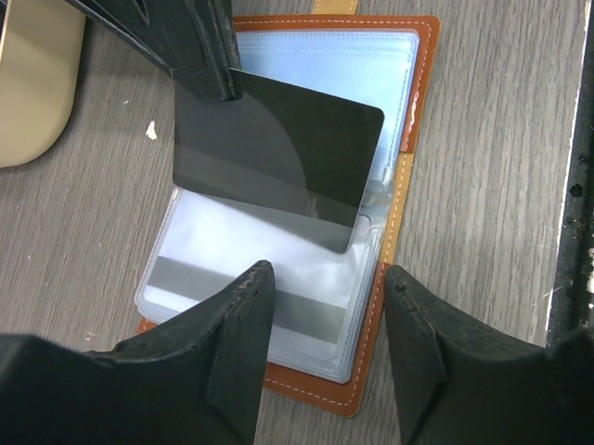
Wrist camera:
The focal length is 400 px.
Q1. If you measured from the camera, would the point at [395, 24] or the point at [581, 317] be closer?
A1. the point at [581, 317]

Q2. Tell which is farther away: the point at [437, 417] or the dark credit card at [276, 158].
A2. the dark credit card at [276, 158]

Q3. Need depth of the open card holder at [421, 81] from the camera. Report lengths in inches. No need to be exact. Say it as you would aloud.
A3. six inches

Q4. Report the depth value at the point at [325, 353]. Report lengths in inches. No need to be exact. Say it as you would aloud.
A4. six inches

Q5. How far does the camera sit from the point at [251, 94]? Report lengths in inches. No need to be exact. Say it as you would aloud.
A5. six inches

